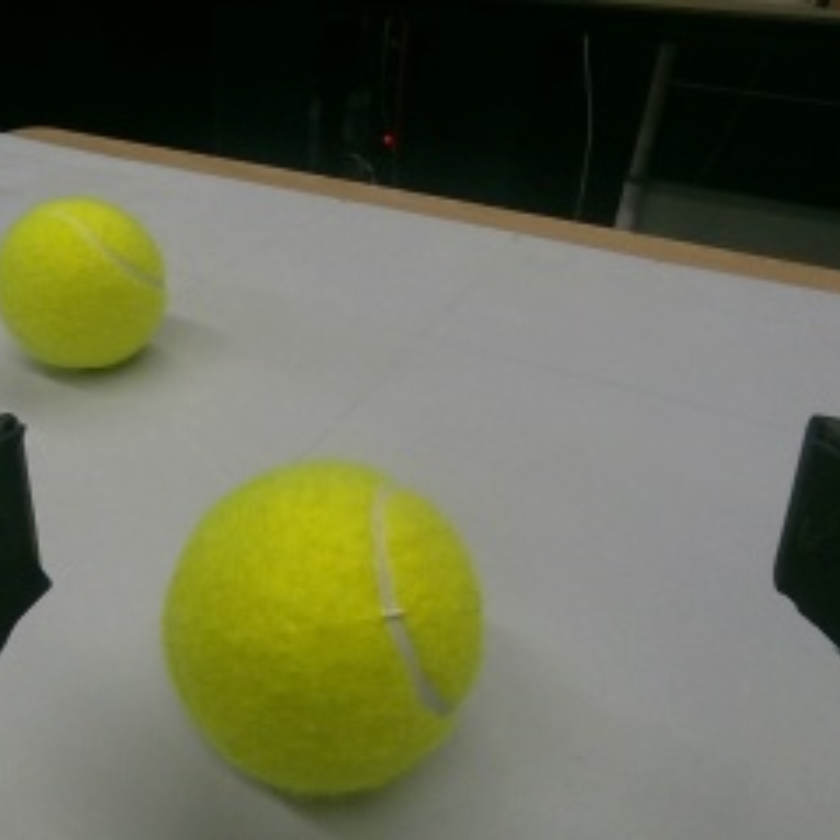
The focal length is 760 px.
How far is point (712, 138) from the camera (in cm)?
147.4
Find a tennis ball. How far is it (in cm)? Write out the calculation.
Location: (323, 596)
Opposite edges: (250, 775), (395, 484)
Size in the image = sqrt((395 - 250)^2 + (775 - 484)^2) = 325 px
True size ≈ 6.1 cm
Depth = focal length * true size / size in the image = 760 * 6.1 / 325 = 14.3 cm
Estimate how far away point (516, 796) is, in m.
0.163
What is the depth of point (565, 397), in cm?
29.7
